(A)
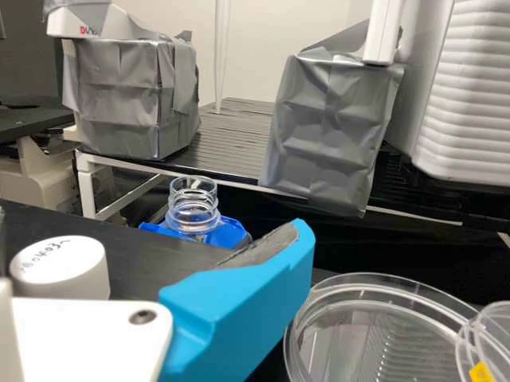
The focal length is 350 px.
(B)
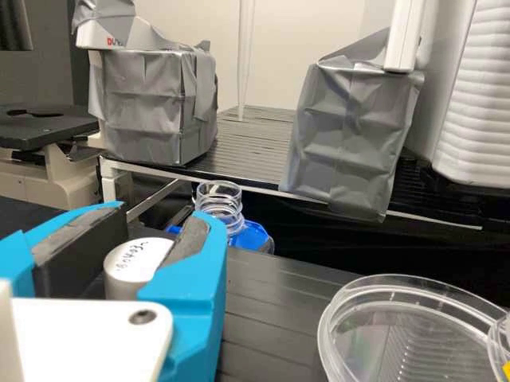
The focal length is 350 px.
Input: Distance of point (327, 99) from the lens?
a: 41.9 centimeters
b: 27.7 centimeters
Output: b: 27.7 centimeters
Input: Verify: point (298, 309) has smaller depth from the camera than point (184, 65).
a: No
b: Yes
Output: b: Yes
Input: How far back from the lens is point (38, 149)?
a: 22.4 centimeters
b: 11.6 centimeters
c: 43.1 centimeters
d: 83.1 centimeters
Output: c: 43.1 centimeters
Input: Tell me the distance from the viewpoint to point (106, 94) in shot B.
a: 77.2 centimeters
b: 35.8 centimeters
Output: b: 35.8 centimeters
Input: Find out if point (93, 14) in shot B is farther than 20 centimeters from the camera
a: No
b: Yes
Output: b: Yes
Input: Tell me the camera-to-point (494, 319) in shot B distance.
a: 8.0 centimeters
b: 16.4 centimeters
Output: b: 16.4 centimeters
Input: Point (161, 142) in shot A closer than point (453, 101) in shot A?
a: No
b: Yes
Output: a: No
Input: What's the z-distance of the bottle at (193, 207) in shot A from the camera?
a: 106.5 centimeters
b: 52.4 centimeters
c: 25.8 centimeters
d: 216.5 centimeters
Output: c: 25.8 centimeters
